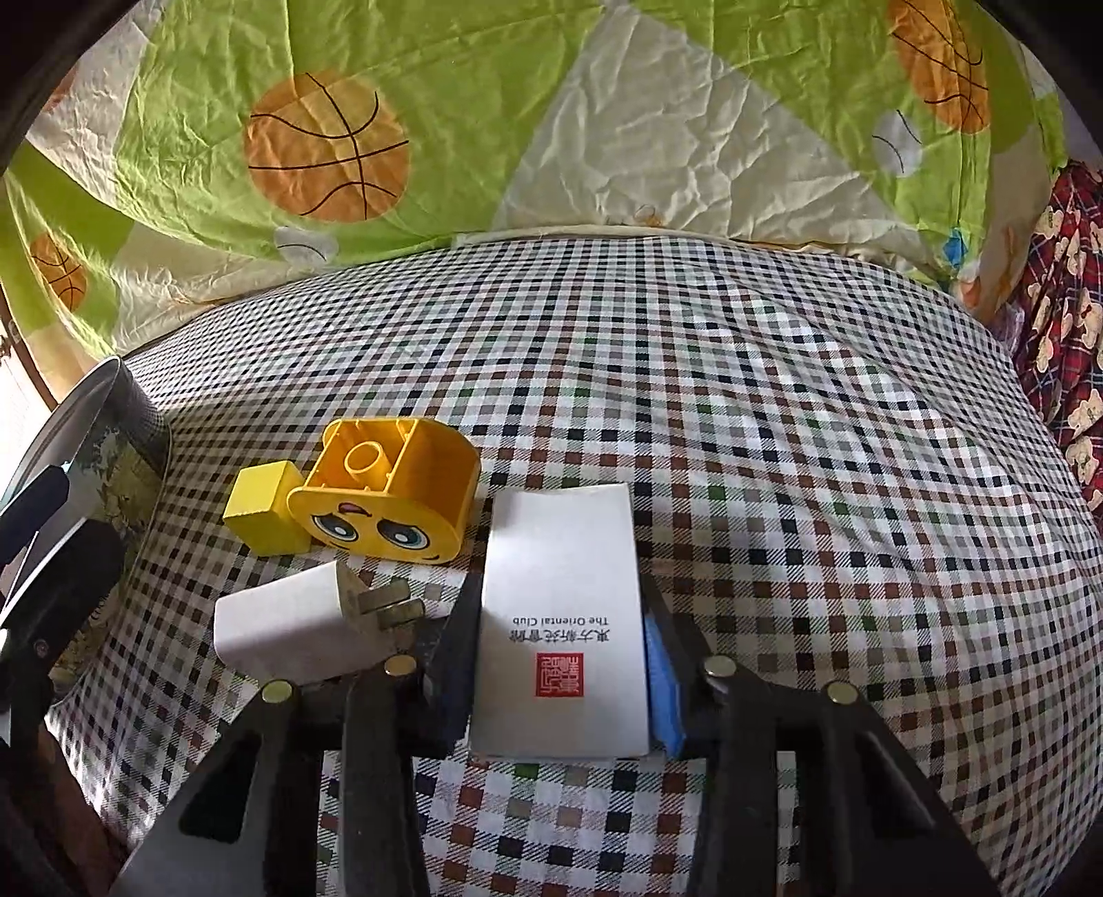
Moving the white card toward the yellow toy block near (x=258, y=515): is that a move to the left or to the right in this view? Answer: left
which way does the white card move in the image to get to the yellow toy block near (x=258, y=515), up or down? Answer: up
Is the white card narrower than a width of 8 centimetres? (yes/no) Answer: Yes
